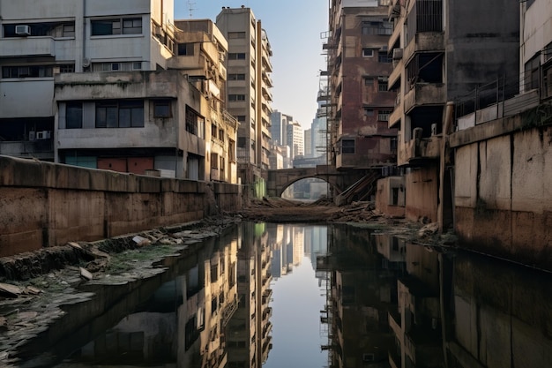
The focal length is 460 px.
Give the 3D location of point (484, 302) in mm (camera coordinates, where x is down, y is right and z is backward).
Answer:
(2190, 3866, -8578)

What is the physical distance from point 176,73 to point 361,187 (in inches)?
970

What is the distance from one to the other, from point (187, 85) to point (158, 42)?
7.31 m

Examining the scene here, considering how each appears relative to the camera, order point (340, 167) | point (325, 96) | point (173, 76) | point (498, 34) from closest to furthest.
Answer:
point (498, 34) < point (173, 76) < point (340, 167) < point (325, 96)

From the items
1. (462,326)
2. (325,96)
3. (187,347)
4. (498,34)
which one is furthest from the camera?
(325,96)

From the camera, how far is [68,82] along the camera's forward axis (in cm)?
2888

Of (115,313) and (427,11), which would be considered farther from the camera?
(427,11)

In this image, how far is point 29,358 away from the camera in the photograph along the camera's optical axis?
17.2 feet

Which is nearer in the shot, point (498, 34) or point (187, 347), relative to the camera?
point (187, 347)

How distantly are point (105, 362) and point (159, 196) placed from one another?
47.6ft

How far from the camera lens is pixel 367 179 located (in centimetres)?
4719

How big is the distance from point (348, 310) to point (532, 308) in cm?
314

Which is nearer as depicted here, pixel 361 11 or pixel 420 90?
pixel 420 90

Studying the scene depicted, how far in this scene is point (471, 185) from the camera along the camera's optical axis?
1594 centimetres

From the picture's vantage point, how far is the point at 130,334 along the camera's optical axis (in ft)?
21.1

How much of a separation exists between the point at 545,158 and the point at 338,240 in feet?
34.3

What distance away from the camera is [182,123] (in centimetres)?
2994

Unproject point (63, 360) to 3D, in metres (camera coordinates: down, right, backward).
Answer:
(2.02, -2.44, -5.30)

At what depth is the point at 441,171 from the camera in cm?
1898

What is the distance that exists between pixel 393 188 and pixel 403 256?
17.0 m

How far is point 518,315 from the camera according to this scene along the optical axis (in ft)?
25.0

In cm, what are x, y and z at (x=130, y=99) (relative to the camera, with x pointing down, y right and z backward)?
(-528, -905, -2888)

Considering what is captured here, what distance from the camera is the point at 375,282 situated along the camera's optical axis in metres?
10.5
